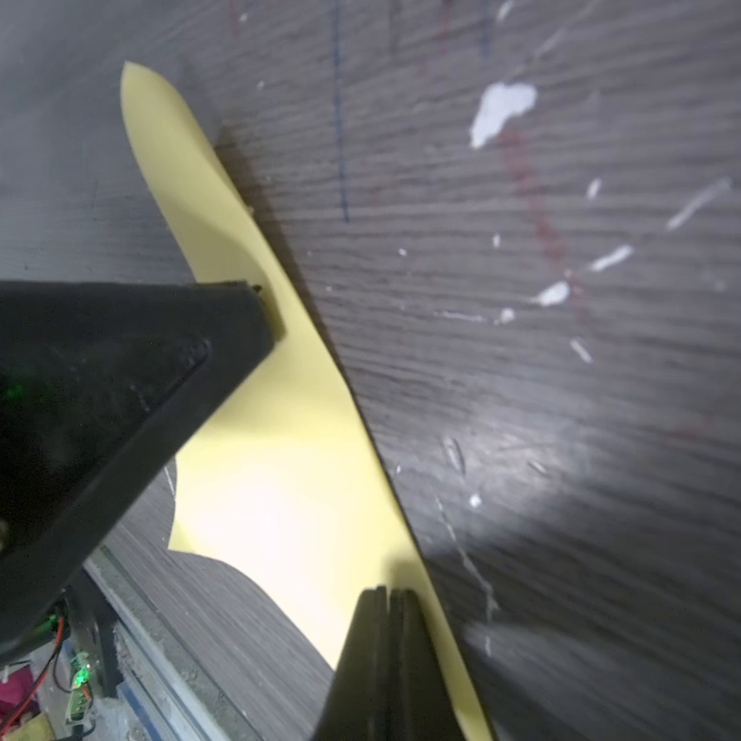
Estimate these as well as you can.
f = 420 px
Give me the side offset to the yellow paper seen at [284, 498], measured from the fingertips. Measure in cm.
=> Close to 3.4 cm to the left.
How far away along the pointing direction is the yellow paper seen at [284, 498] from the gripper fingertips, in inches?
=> Roughly 1.1 in.
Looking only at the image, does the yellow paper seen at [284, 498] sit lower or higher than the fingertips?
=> In the image, the yellow paper seen at [284, 498] appears higher than the fingertips.
